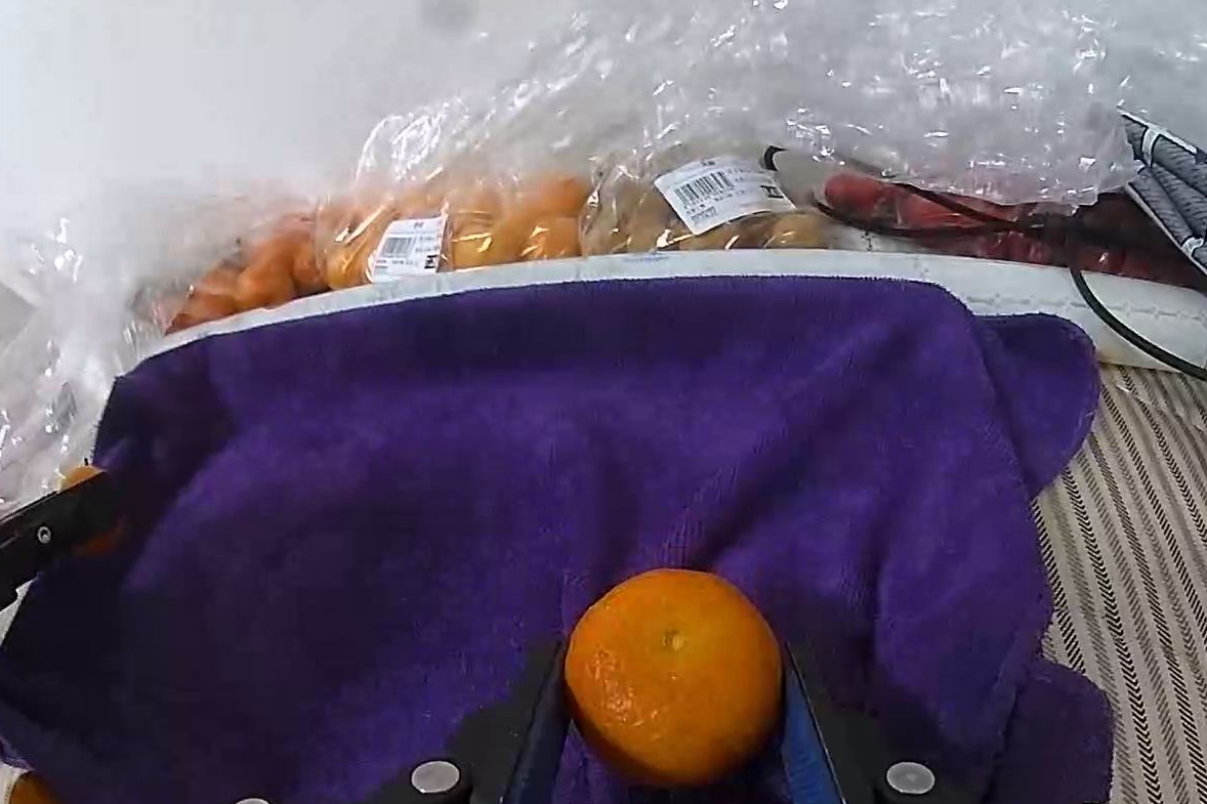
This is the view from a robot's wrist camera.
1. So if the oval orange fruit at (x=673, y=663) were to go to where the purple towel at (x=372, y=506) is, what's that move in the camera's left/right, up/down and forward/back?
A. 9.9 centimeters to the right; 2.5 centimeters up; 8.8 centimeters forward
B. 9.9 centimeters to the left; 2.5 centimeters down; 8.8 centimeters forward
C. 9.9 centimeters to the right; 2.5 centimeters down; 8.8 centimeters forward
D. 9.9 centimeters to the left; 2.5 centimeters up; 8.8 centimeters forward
D. 9.9 centimeters to the left; 2.5 centimeters up; 8.8 centimeters forward
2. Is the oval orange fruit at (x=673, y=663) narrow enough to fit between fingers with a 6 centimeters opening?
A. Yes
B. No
A. Yes
